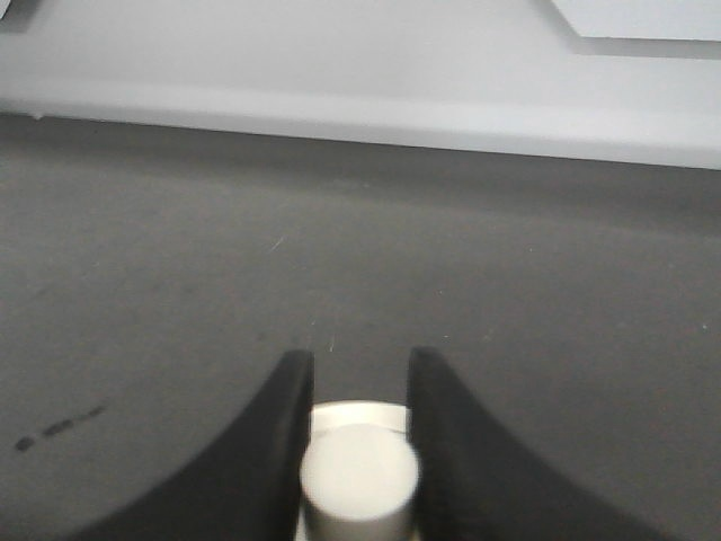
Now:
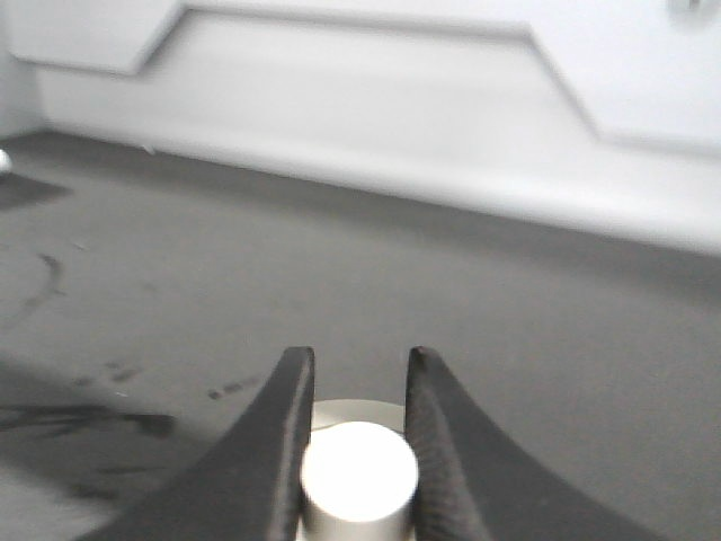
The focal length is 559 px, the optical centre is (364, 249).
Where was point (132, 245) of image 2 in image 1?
out of view
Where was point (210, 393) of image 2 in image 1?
[18, 442]
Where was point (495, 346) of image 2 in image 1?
[466, 320]
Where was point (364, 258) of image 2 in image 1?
[291, 219]
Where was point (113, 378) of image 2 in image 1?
out of view
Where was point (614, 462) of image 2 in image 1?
[664, 492]
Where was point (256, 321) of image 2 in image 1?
[123, 318]
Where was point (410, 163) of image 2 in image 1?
[352, 102]
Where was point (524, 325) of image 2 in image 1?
[505, 286]
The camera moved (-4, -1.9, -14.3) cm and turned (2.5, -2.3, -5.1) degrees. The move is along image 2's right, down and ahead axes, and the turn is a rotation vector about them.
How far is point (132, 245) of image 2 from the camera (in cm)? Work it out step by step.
Match in image 1: out of view, so can't triangulate
Depth ≈ 61.0 cm
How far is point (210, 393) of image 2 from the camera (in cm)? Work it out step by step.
Match in image 1: (18, 442)
Lens distortion: small
Corrected for the turn = (18, 442) rotated by (-2.5, 2.3, 5.1) degrees = (27, 434)
Shift in x = 27 − 210 = -183 px
Pixels from centre = 27 − 364 = -337 px
Depth = (focal length × move right − pixels from centre × move ahead) ÷ shift = (559 × (-4) − (-337) × (-14.3)) ÷ (-183) = (-2236 − 4819.1) ÷ (-183) = -7055.1 ÷ (-183) = 38.6 cm
